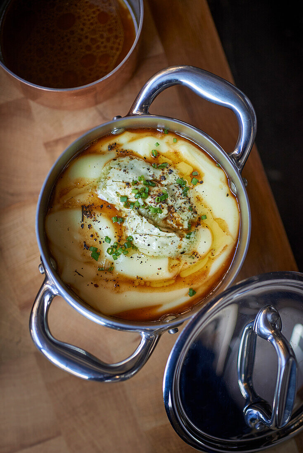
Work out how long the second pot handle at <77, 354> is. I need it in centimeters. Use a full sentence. The estimate for the length of the second pot handle at <77, 354> is 6.6 centimeters.
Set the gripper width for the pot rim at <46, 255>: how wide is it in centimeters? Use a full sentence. The width across the pot rim at <46, 255> works out to 12.2 centimeters.
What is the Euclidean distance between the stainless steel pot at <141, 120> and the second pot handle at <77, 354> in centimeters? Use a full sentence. The real-world distance between the stainless steel pot at <141, 120> and the second pot handle at <77, 354> is approximately 13.9 centimeters.
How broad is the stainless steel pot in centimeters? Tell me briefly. Edge to edge, the stainless steel pot spans 12.1 centimeters.
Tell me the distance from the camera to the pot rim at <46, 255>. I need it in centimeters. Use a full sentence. The pot rim at <46, 255> lies at roughly 31.1 centimeters from the camera.
